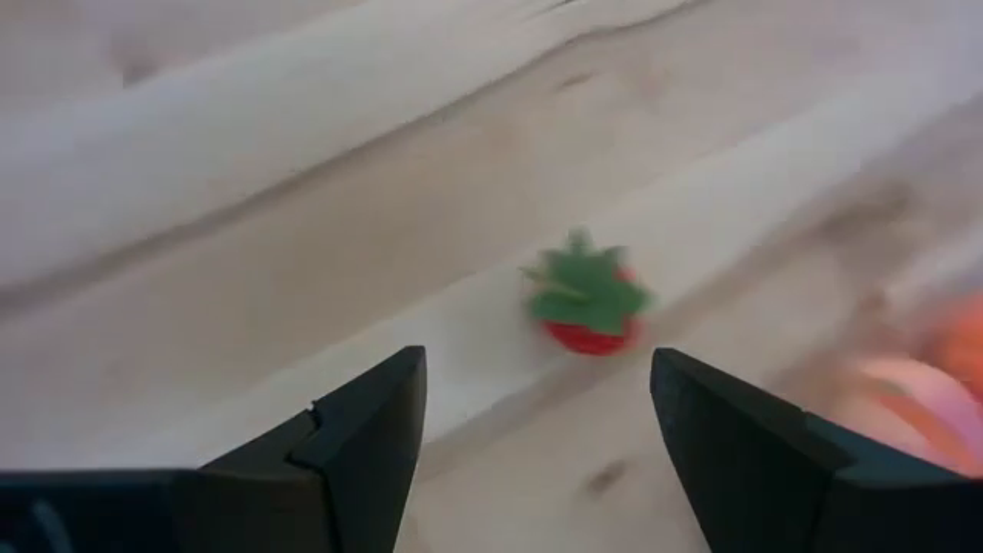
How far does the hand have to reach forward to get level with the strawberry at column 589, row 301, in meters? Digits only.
0.040
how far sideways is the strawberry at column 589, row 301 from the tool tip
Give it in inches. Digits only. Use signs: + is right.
+0.7
